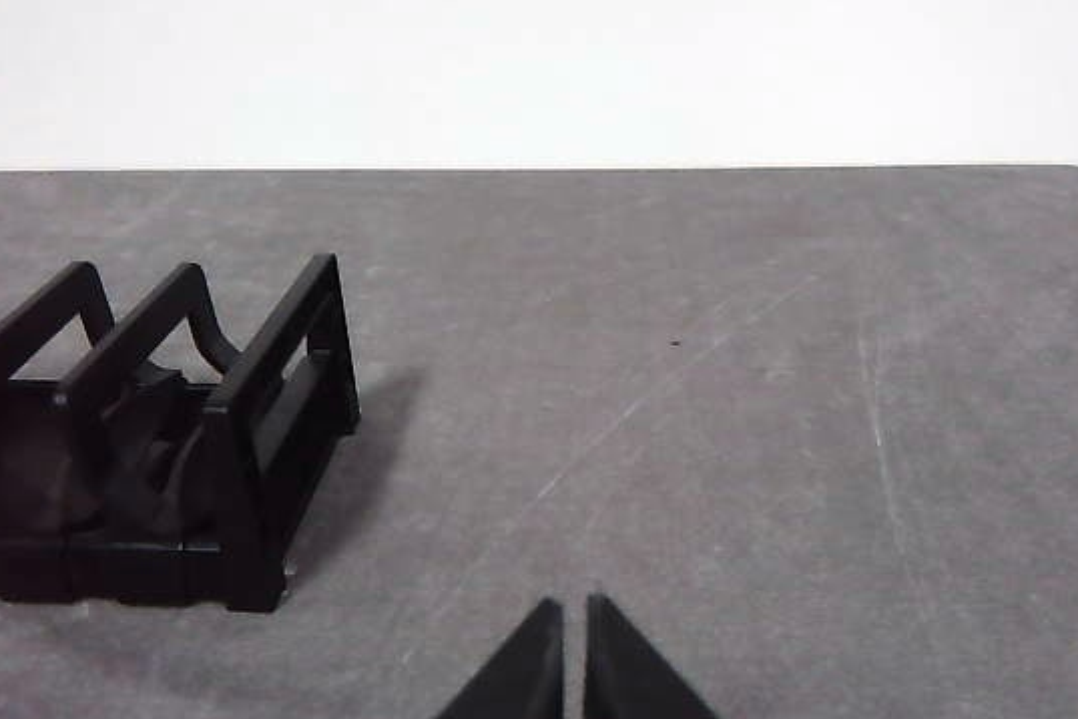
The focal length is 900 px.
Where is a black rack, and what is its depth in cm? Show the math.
Pixel: (127, 483)
Opposite edges: (135, 308), (135, 601)
Span in pixels = 601 - 308 = 293 px
Actual span: about 9.9 cm
Depth = focal length * actual span / span in pixels = 900 * 9.9 / 293 = 30.4 cm
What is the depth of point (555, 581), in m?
0.309
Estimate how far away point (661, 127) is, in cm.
67.1
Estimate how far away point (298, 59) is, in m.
0.647
